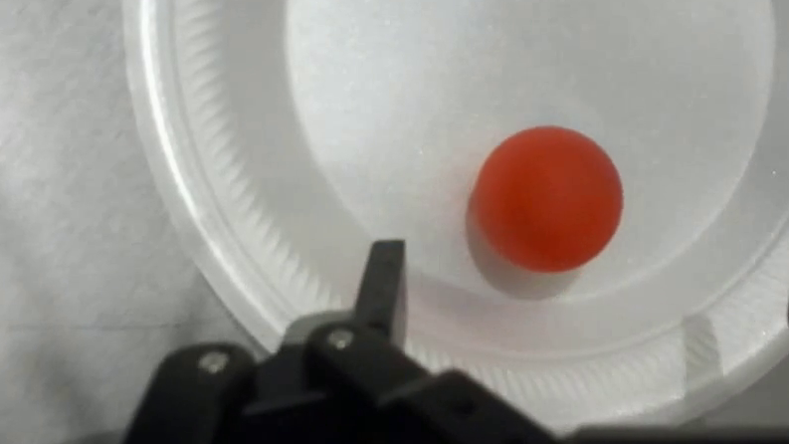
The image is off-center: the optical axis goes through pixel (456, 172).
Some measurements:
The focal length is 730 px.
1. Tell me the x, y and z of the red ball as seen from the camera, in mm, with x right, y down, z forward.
[23, 7, 185]
